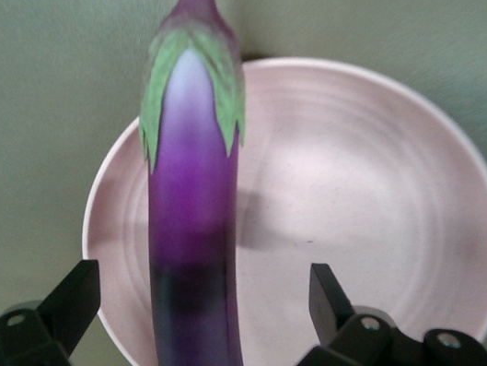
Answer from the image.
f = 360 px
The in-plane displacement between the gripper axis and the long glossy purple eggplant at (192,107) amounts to 0.1cm to the left and 8.0cm up.
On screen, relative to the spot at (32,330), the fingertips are higher.
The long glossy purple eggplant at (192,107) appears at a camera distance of 11.6cm.
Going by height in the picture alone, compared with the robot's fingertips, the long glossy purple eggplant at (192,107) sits higher.
